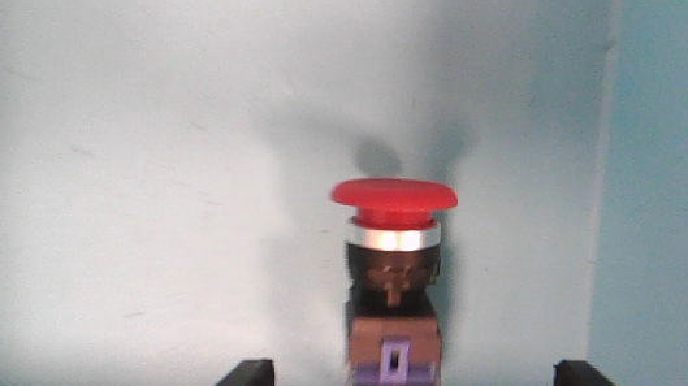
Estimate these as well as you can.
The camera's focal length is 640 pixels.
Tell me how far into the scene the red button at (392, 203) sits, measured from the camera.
7.5 inches, roughly.
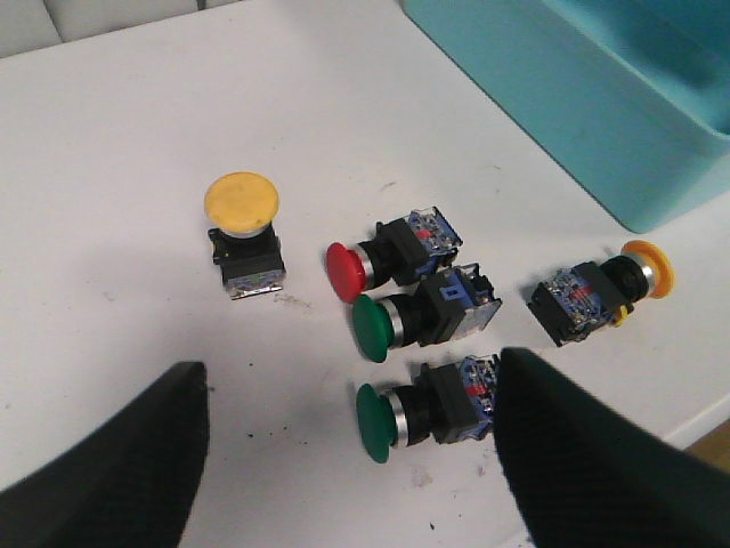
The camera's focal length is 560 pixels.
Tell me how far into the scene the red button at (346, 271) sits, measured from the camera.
12.2 inches, roughly.
